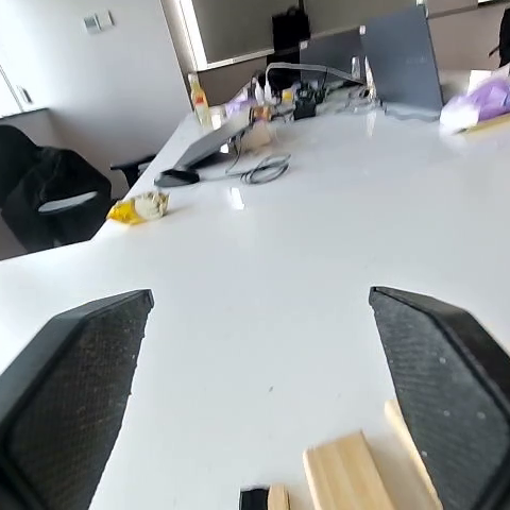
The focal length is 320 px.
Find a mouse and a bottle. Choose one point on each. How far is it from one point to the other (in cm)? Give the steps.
Mouse: at (172, 177), depth ~ 68.7 cm
Bottle: at (199, 100), depth ~ 135.8 cm
Difference in the image plane ~ 53.2 cm
Depth difference = 135.8 - 68.7 = 67.1 cm
Straight-line distance = sqrt(difference in the image plane**2 + depth difference**2) = sqrt(53.2**2 + 67.1**2) = 85.6 cm
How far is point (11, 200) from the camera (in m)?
1.20
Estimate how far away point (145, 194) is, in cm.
54.1
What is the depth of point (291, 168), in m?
0.66
